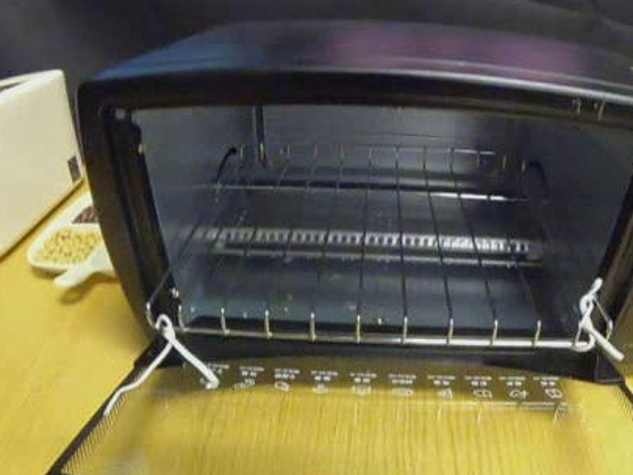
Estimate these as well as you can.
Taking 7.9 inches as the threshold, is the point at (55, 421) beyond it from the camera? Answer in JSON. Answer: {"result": true}
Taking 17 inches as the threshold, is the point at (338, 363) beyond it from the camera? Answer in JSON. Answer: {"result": false}
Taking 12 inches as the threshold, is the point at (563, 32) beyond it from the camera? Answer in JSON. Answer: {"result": true}
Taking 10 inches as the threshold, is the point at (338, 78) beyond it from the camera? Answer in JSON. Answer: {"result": false}
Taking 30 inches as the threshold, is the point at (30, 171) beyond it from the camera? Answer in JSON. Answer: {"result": false}
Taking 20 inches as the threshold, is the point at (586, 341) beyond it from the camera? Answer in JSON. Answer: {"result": false}
